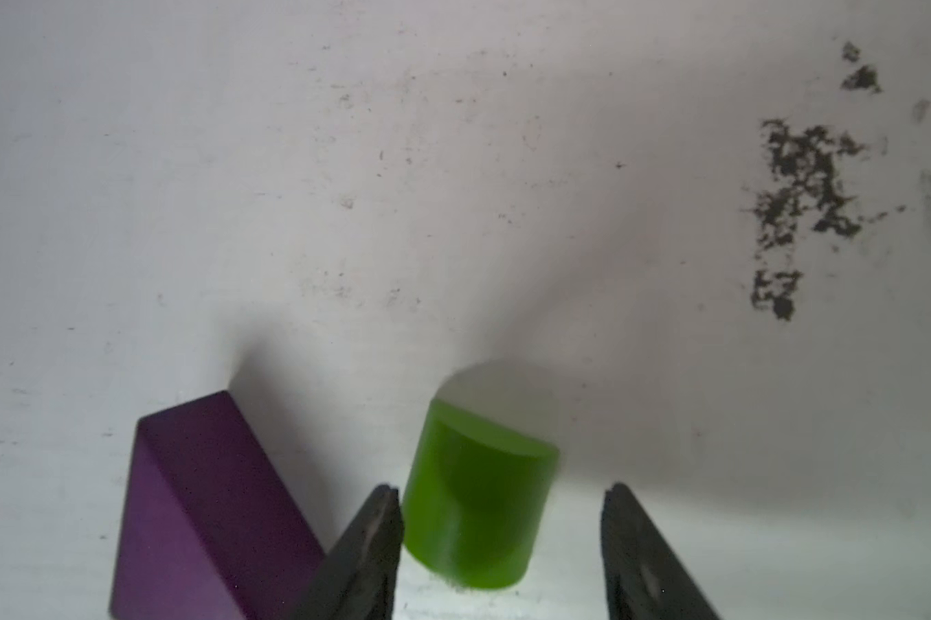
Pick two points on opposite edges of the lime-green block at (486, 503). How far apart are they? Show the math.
Real size ≈ 3.3 cm
Edges: (408, 480), (540, 519)
Size in pixels = √((540 - 408)² + (519 - 480)²) = 138 px
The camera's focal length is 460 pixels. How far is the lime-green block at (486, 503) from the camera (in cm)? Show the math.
Distance from the camera = focal length × real size / size in pixels = 460 × 3.3 / 138 = 11.0 cm
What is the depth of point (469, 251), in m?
0.13
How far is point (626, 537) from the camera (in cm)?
7.9
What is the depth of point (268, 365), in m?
0.13
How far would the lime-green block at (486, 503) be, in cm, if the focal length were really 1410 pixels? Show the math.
Distance from the camera = focal length × real size / size in pixels = 1410 × 3.3 / 138 = 33.7 cm
